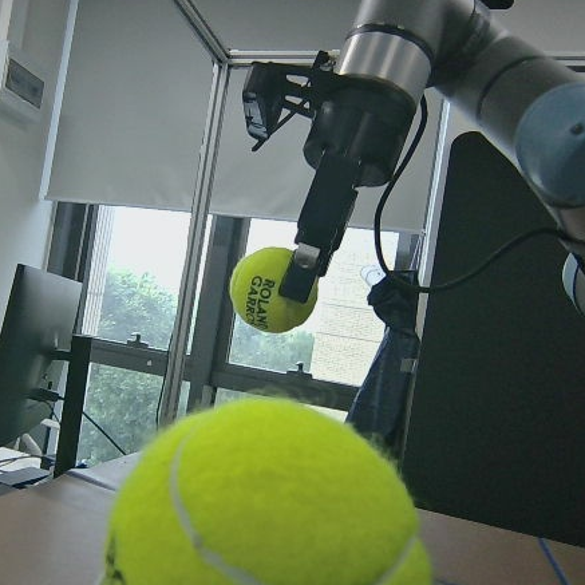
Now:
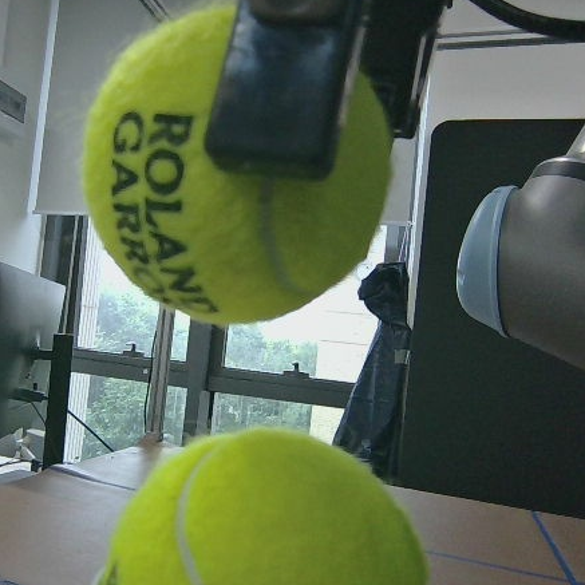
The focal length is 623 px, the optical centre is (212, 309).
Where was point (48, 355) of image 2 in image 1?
[66, 356]
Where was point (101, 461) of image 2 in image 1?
[114, 466]
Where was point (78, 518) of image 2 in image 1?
[98, 532]
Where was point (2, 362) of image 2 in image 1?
[21, 364]
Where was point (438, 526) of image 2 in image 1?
[449, 552]
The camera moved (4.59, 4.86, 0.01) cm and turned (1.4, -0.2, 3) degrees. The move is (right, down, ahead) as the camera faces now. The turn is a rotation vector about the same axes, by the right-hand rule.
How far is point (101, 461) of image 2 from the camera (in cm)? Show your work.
Same point in image 1: (114, 466)
Lens distortion: small
Without the rotation = (114, 466) rotated by (-1.4, 0.2, -3) degrees = (124, 487)
Disparity in y = 487 - 461 = 26 px
Pixels from centre = 487 - 309 = 178 px
Depth = (focal length * move down - pixels from centre * move ahead) / disparity = (623 * 4.86 - 178 * 0.01) / 26 = (3027.78 - 1.78) / 26 = 3026 / 26 = 116.4 cm
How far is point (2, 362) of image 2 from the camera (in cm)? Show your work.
Same point in image 1: (21, 364)
Lens distortion: small
Without the rotation = (21, 364) rotated by (-1.4, 0.2, -3) degrees = (26, 389)
Disparity in y = 389 - 362 = 27 px
Pixels from centre = 389 - 309 = 80 px
Depth = (focal length * move down - pixels from centre * move ahead) / disparity = (623 * 4.86 - 80 * 0.01) / 27 = (3027.78 - 0.8) / 27 = 3026.98 / 27 = 112.1 cm
